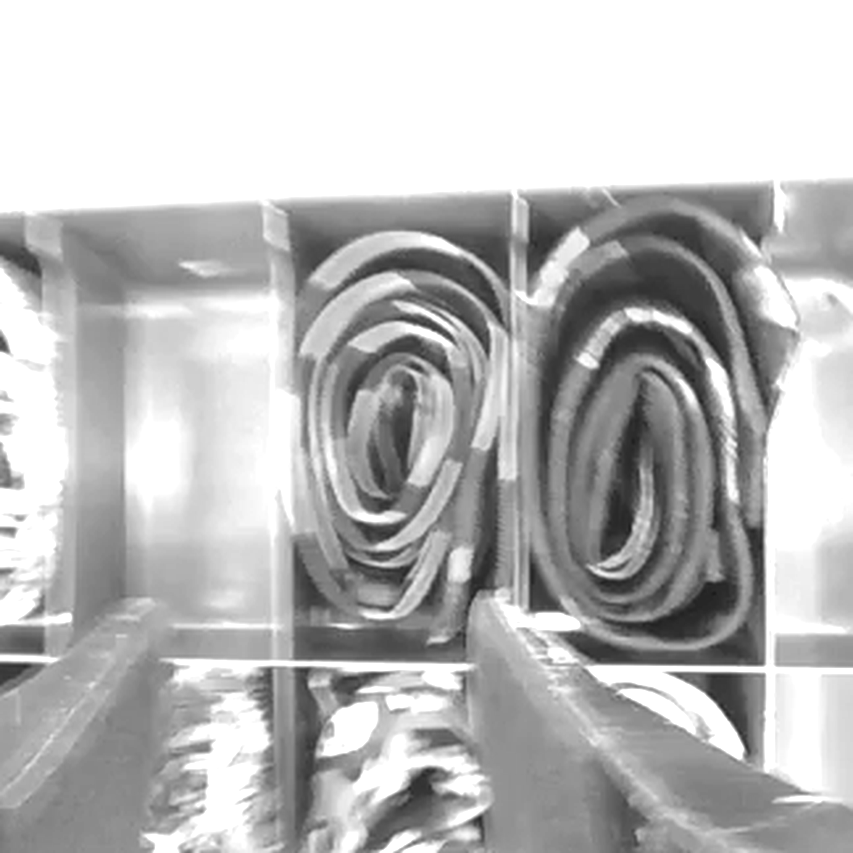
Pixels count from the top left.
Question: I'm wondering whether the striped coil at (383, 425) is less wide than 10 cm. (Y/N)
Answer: Y.

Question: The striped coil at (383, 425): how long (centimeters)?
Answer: 9.9

